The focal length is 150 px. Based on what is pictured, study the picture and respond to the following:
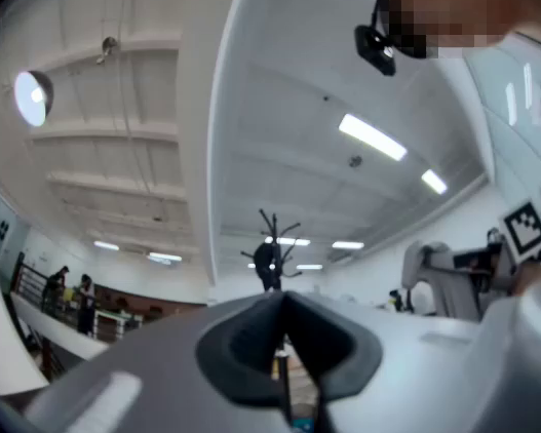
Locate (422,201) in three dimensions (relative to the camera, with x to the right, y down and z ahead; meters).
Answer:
(4.759, -0.467, 3.592)

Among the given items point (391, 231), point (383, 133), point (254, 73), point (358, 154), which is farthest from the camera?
point (391, 231)

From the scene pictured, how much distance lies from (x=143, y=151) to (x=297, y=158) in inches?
122.44

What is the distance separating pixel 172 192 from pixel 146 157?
3.225 feet

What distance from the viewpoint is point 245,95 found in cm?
194.2

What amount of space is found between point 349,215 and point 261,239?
2982 mm

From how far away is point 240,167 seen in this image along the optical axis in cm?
304.6

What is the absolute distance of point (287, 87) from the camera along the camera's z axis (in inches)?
72.32

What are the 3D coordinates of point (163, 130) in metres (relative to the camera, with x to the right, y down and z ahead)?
(-1.831, -1.441, 2.172)

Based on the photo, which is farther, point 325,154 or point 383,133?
point 325,154

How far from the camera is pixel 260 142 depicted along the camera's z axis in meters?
2.60

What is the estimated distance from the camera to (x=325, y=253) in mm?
6549

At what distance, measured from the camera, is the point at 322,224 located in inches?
187.27

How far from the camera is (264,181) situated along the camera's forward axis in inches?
132.32

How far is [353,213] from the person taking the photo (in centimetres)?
446.2

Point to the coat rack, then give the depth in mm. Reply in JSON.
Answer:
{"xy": [273, 250], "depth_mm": 840}

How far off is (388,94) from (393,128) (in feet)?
2.13

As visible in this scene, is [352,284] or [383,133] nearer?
[383,133]
